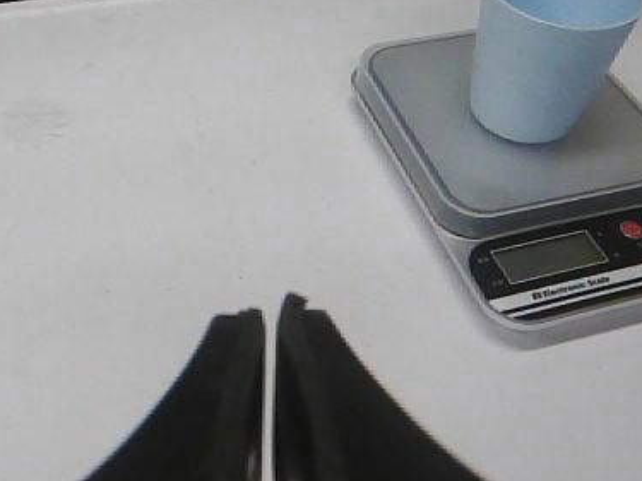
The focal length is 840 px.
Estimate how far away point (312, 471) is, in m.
0.084
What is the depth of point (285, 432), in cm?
10.8
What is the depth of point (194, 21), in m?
0.579
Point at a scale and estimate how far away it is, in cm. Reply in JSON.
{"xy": [588, 223], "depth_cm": 42.9}
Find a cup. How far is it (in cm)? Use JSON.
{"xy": [562, 5], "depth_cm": 44.0}
